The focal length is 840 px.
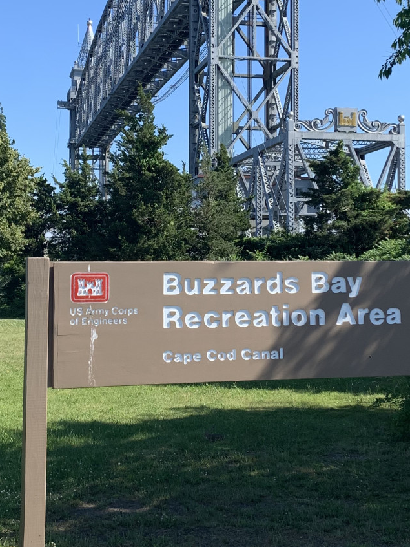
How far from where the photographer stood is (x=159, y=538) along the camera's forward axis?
676 centimetres

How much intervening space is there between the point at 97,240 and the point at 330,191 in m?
9.10

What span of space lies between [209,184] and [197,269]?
26.6m

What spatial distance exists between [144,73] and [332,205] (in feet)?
149

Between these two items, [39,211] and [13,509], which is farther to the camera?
[39,211]

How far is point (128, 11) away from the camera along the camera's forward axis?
77081 millimetres

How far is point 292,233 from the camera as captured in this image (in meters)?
34.0

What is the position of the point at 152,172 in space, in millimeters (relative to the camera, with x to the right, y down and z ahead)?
(-1886, -3600, 29713)

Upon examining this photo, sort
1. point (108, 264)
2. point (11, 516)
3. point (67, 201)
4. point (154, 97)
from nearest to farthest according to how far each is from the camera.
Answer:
point (108, 264), point (11, 516), point (67, 201), point (154, 97)

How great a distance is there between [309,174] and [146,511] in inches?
1264

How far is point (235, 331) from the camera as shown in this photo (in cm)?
606

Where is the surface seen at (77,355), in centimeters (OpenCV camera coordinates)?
(-87, 55, 576)

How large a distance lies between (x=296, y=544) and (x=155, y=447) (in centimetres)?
383

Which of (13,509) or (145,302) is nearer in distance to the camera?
(145,302)

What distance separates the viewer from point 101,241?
1256 inches

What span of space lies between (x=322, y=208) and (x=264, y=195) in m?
12.8

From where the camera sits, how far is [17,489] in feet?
27.3

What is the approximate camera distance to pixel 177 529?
6997mm

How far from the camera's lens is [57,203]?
36.3m

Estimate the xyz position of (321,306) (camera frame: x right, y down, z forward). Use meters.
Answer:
(0.86, 0.24, 6.27)

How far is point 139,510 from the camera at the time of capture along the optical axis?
7.57 m

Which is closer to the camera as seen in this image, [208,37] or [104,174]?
[104,174]

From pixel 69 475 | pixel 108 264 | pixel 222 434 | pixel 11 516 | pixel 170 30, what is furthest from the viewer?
pixel 170 30
